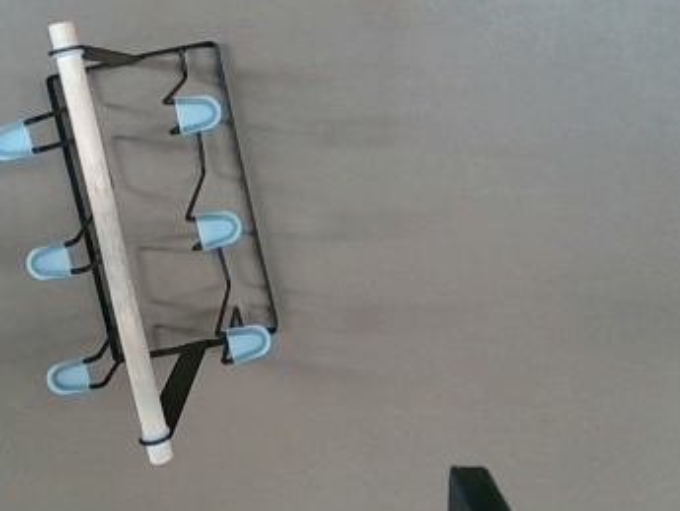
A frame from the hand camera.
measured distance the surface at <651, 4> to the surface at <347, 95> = 230 millimetres
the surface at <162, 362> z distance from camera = 605 millimetres
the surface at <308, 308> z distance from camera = 602 millimetres
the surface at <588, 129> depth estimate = 582 millimetres
